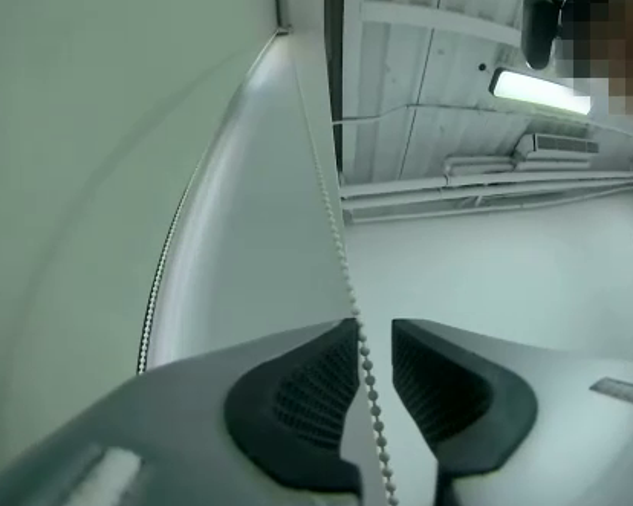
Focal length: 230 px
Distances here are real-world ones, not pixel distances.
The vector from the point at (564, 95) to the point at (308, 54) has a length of 5.9 ft.
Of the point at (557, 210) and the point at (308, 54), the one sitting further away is the point at (557, 210).
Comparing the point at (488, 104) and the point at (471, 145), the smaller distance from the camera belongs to the point at (488, 104).
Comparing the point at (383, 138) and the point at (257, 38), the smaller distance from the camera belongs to the point at (257, 38).
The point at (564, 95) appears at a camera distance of 2.5 ft.
